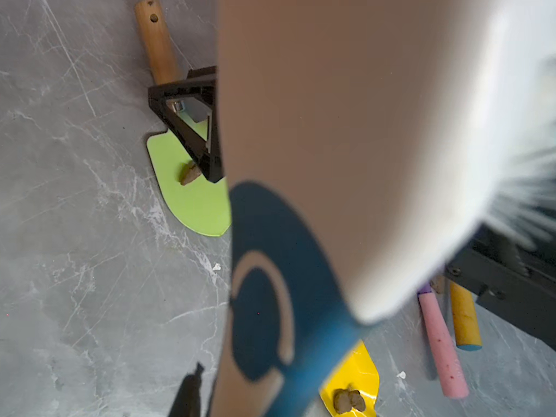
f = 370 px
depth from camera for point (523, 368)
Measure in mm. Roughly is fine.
About 562 millimetres.
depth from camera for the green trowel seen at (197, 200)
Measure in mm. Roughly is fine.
About 315 millimetres.
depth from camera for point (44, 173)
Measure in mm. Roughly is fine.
About 253 millimetres.
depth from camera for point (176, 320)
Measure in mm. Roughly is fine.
About 297 millimetres.
